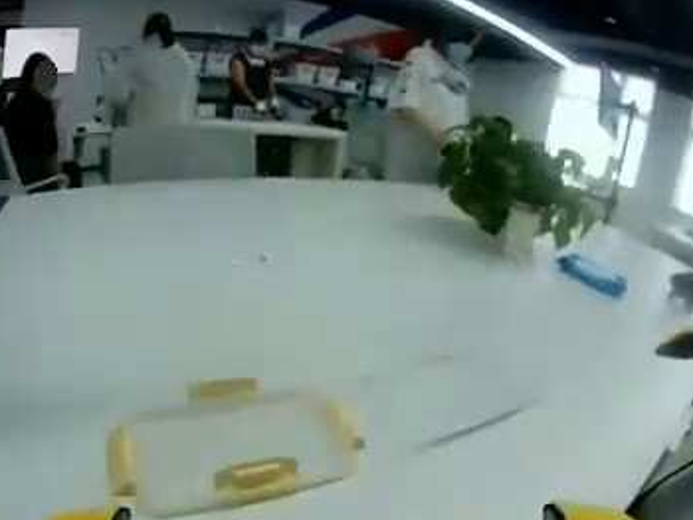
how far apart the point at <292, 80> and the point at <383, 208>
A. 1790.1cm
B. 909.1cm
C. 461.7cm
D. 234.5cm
C
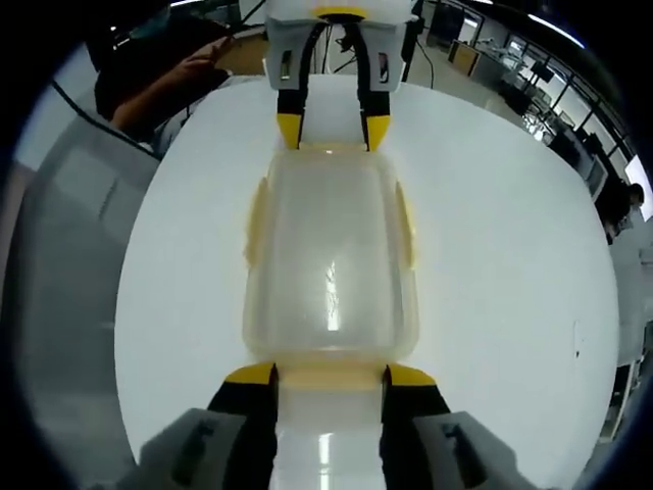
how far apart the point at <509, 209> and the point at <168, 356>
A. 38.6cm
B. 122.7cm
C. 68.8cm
A
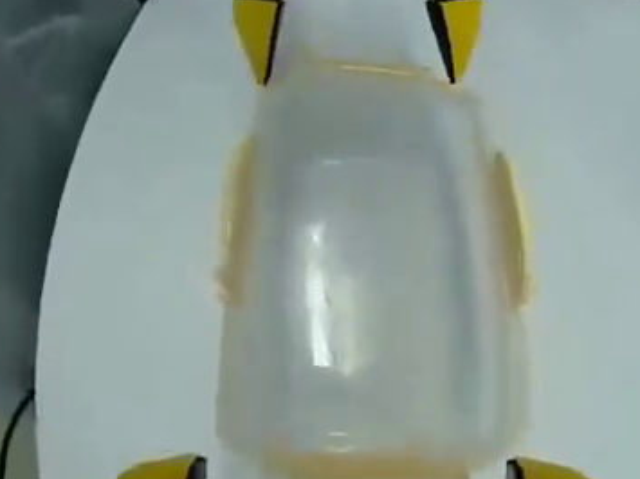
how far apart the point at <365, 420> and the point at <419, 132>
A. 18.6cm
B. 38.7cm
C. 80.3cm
A
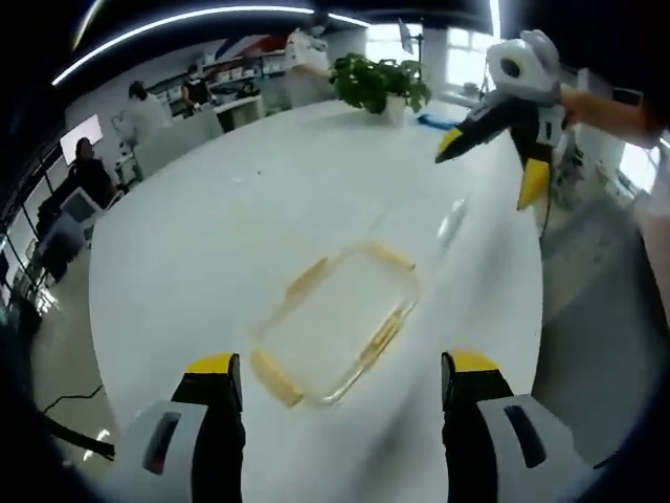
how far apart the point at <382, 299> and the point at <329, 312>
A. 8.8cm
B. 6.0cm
B
